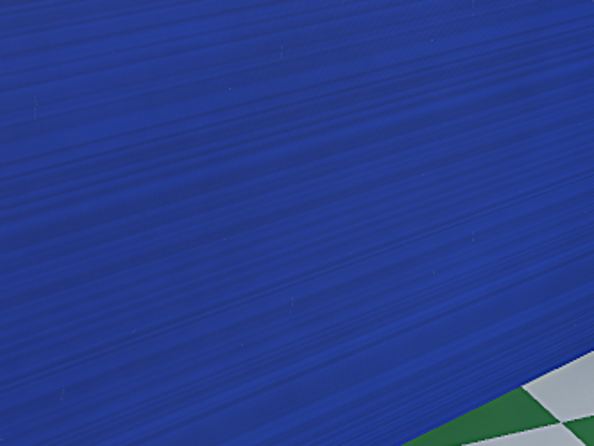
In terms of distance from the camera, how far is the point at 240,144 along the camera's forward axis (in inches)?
12.91

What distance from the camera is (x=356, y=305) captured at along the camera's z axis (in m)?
0.367

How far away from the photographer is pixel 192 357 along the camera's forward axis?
1.101 feet

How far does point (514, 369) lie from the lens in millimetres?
416

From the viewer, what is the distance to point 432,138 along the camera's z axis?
369 mm

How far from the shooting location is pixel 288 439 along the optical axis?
1.192ft

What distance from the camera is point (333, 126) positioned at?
1.133 feet
